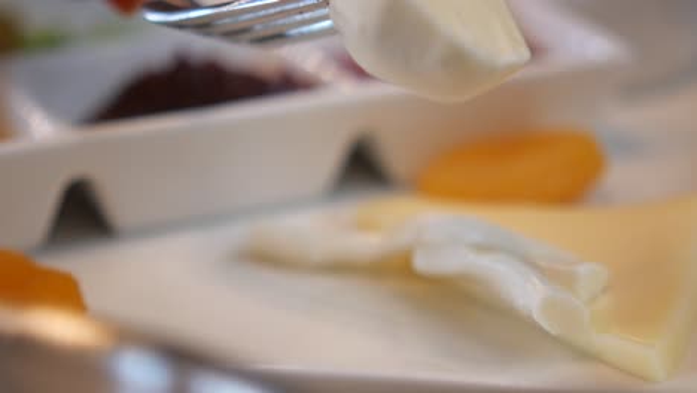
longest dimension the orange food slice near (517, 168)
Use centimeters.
4.3

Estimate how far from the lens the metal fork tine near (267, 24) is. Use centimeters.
28.6

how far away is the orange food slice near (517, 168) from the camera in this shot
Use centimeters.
33.8

